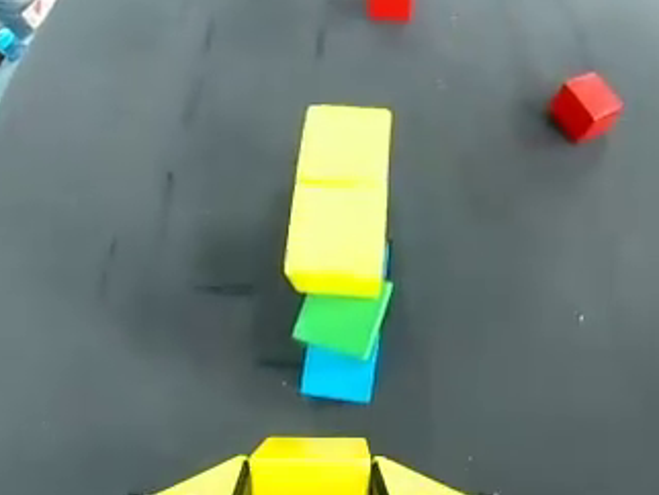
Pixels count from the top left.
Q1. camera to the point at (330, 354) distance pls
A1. around 18.0 cm

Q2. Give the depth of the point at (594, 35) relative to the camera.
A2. around 26.8 cm

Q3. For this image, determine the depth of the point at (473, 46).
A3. around 26.7 cm

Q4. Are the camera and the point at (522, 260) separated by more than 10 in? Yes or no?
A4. no

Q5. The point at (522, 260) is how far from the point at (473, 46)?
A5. around 15.6 cm

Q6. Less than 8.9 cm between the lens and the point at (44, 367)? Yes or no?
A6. no

